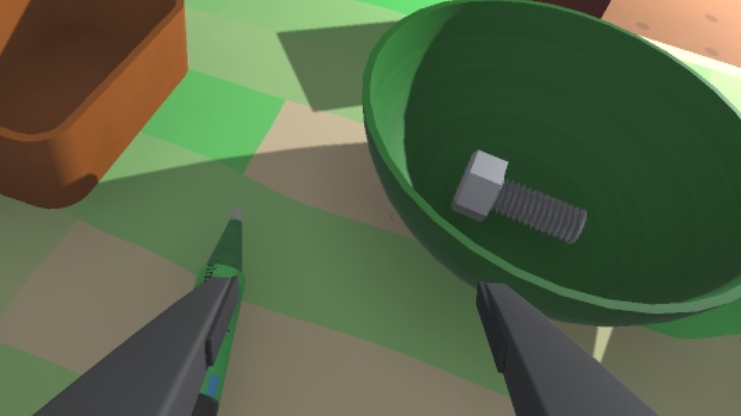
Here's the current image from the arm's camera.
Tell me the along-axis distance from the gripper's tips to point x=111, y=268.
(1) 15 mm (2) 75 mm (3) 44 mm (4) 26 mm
2
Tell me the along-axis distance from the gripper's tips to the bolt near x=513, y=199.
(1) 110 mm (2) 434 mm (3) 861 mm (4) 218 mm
1
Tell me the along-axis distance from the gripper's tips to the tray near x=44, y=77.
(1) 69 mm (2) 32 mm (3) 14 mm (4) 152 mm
4
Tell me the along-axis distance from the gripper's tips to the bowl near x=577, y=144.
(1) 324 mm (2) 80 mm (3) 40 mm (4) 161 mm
4
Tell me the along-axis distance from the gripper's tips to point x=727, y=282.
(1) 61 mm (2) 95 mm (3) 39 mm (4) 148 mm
1
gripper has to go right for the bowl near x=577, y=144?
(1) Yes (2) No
1
